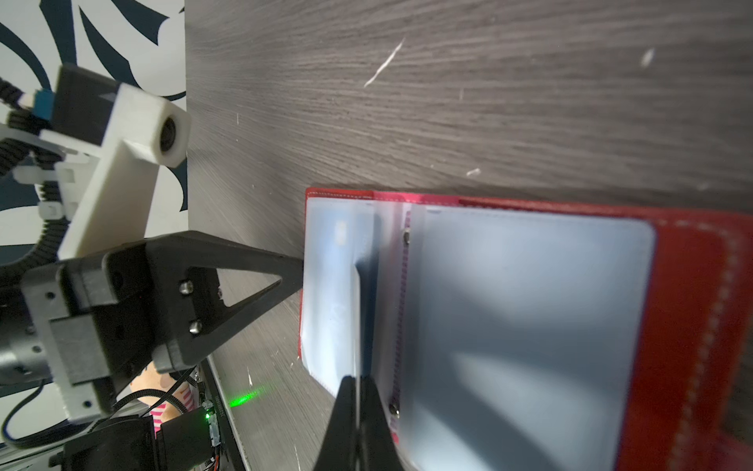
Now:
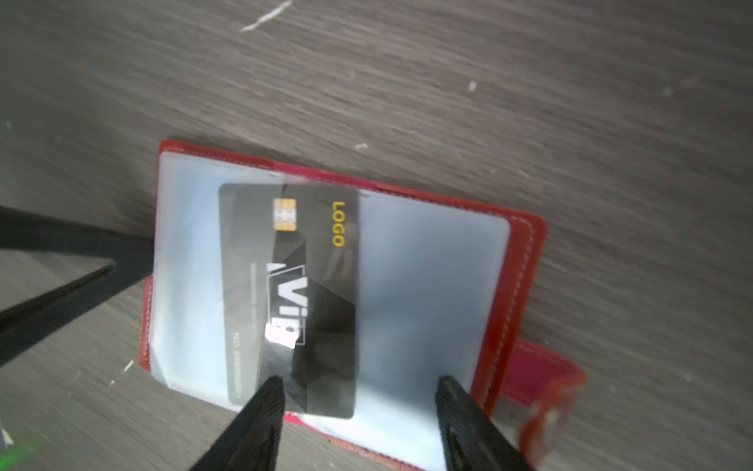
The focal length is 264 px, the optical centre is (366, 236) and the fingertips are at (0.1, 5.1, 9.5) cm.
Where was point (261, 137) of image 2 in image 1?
[379, 175]
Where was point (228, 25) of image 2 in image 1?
[356, 84]
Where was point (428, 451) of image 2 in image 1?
out of view
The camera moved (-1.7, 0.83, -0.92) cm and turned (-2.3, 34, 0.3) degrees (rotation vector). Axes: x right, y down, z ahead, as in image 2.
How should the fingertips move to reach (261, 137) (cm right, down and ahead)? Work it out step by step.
Same point in image 1: (379, 175)
Lens distortion: small
Corrected for the turn = (379, 175) rotated by (2.3, -34, -0.3) degrees = (205, 152)
Disparity in x = 205 − 261 = -56 px
Pixels from centre = 205 − 366 = -161 px
Depth = (focal length × move right − pixels from centre × move ahead) ÷ disparity = (264 × (-1.7) − (-161) × (-0.92)) ÷ (-56) = (-448.8 − 148.12) ÷ (-56) = -596.92 ÷ (-56) = 10.7 cm
Right of the camera ≈ -4.3 cm
Down from the camera ≈ -3.7 cm
Offset = (right, down, depth) − fingertips = (-4.3, -3.7, 10.7) − (0.1, 5.1, 9.5) = (-4.4, -8.8, 1.2) cm
Between the fingers? no
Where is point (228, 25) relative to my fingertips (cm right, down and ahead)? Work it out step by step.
Same point in image 1: (356, 84)
Lens distortion: small
Corrected for the turn = (356, 84) rotated by (2.3, -34, -0.3) degrees = (169, 30)
Disparity in x = 169 − 228 = -59 px
Pixels from centre = 169 − 366 = -197 px
Depth = (focal length × move right − pixels from centre × move ahead) ÷ disparity = (264 × (-1.7) − (-197) × (-0.92)) ÷ (-59) = (-448.8 − 181.24) ÷ (-59) = -630.04 ÷ (-59) = 10.7 cm
Right of the camera ≈ -5.6 cm
Down from the camera ≈ -8.0 cm
Offset = (right, down, depth) − fingertips = (-5.6, -8.0, 10.7) − (0.1, 5.1, 9.5) = (-5.7, -13.1, 1.2) cm
Between the fingers? no
